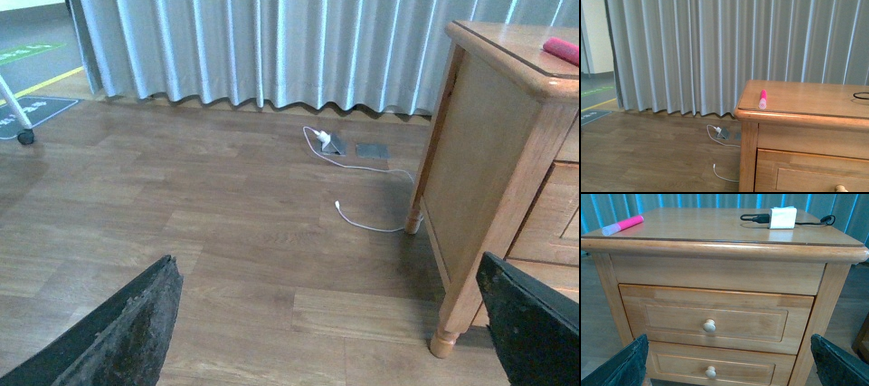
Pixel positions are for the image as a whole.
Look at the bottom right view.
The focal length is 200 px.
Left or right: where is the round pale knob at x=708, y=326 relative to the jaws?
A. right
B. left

B.

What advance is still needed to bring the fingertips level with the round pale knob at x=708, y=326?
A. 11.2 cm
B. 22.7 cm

B.

